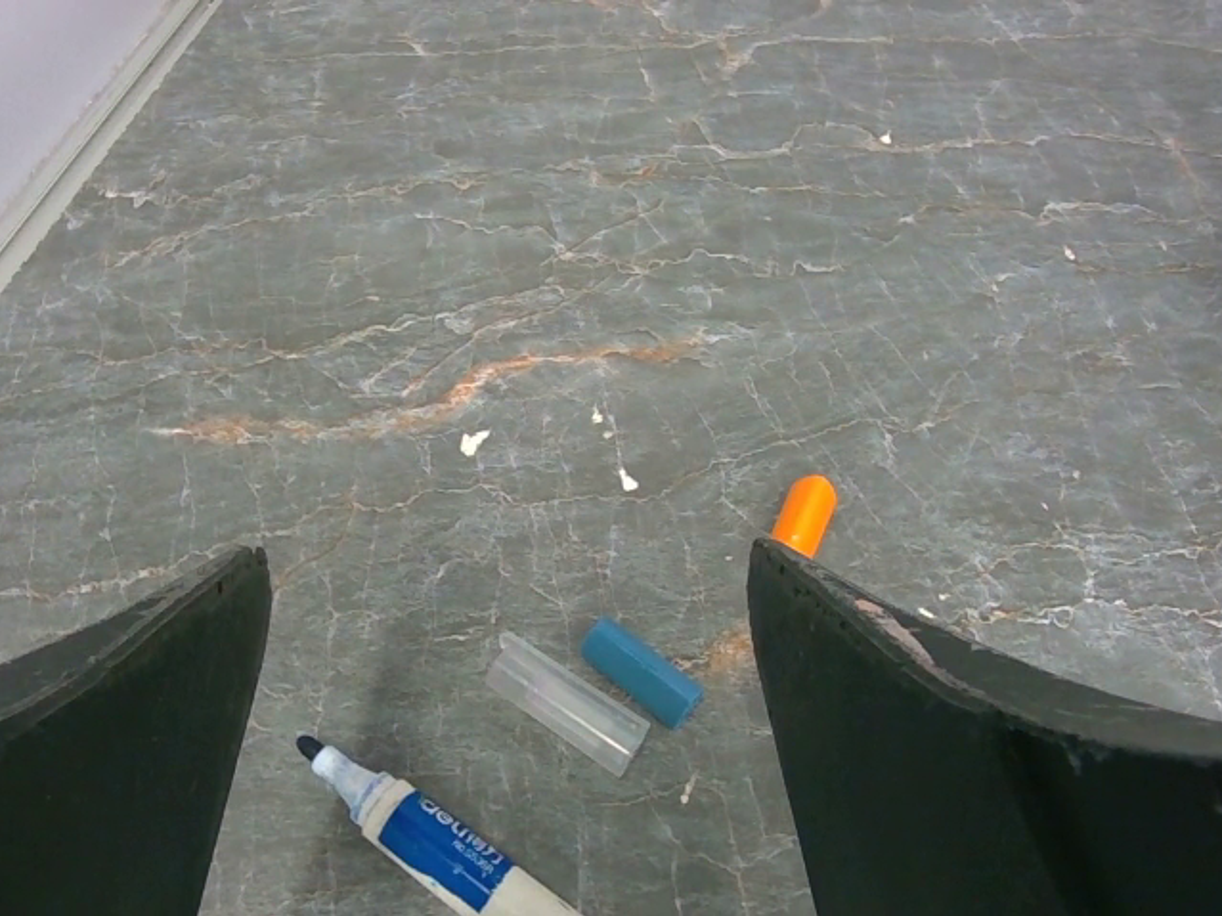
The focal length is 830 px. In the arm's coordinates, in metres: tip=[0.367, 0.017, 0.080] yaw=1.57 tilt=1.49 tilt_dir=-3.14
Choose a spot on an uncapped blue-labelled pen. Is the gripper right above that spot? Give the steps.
Uncapped blue-labelled pen: pixel (440, 850)
Spot straight below the gripper: (523, 684)
Offset right in the image: about -0.018 m
Offset up in the image: about -0.038 m
Image right, in the arm's axes = (cos(yaw), sin(yaw)) = (cos(1.57), sin(1.57)) = (0.001, 1.000)
Image up, in the arm's axes = (-sin(yaw), cos(yaw)) = (-1.000, 0.001)
Move = offset right * image right + offset up * image up = -0.018 * (0.001, 1.000) + (-0.038) * (-1.000, 0.001) = (0.038, -0.018) m
Goal = tip + move = (0.367, 0.017) + (0.038, -0.018) = (0.405, -0.001) m
Distance to move = sqrt(0.038^2 + (-0.018)^2) = 0.042 m
Lined up (within 0.02 m)? 0.042 >= 0.02, so no
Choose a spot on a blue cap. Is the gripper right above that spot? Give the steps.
Blue cap: pixel (639, 670)
Spot straight below the gripper: (523, 684)
Offset right in the image: about 0.028 m
Offset up in the image: about 0.002 m
Image right, in the arm's axes = (cos(yaw), sin(yaw)) = (cos(1.57), sin(1.57)) = (0.001, 1.000)
Image up, in the arm's axes = (-sin(yaw), cos(yaw)) = (-1.000, 0.001)
Move = offset right * image right + offset up * image up = 0.028 * (0.001, 1.000) + 0.002 * (-1.000, 0.001) = (-0.002, 0.028) m
Goal = tip + move = (0.367, 0.017) + (-0.002, 0.028) = (0.365, 0.045) m
Distance to move = sqrt((-0.002)^2 + 0.028^2) = 0.028 m
Lined up (within 0.02 m)? 0.028 >= 0.02, so no
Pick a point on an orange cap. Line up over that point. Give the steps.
Orange cap: pixel (804, 513)
Spot straight below the gripper: (523, 684)
Offset right in the image: about 0.076 m
Offset up in the image: about 0.043 m
Image right, in the arm's axes = (cos(yaw), sin(yaw)) = (cos(1.57), sin(1.57)) = (0.001, 1.000)
Image up, in the arm's axes = (-sin(yaw), cos(yaw)) = (-1.000, 0.001)
Move = offset right * image right + offset up * image up = 0.076 * (0.001, 1.000) + 0.043 * (-1.000, 0.001) = (-0.043, 0.076) m
Goal = tip + move = (0.367, 0.017) + (-0.043, 0.076) = (0.324, 0.093) m
Distance to move = sqrt((-0.043)^2 + 0.076^2) = 0.087 m
Lined up already (within 0.02 m)? 0.087 >= 0.02, so no
